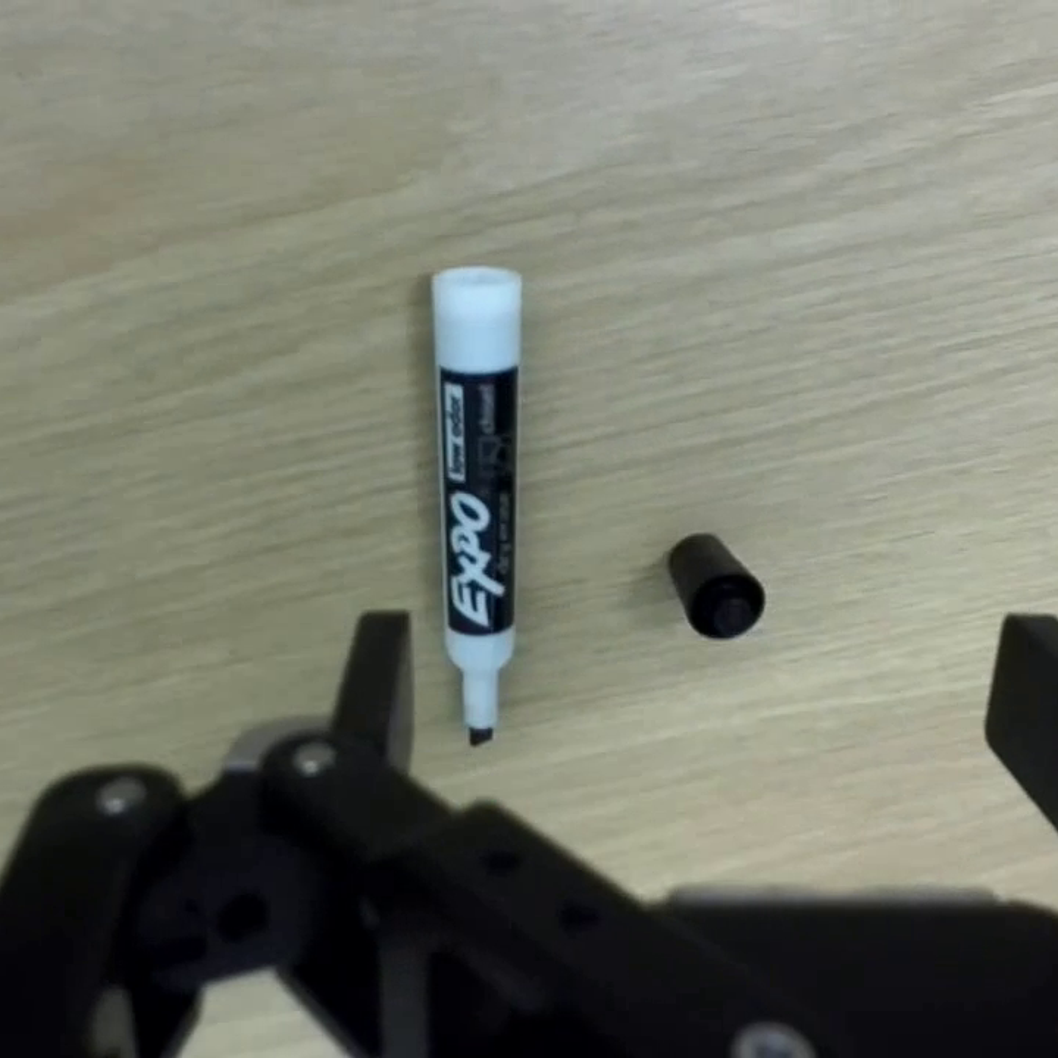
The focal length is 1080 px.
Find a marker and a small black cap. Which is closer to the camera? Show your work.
Marker: at (470, 291), depth: about 21.1 cm
Small black cap: at (719, 592), depth: about 24.7 cm
Depths: 21.1 < 24.7
Answer: marker
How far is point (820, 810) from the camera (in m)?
0.31
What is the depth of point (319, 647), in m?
0.26
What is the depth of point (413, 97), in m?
0.21
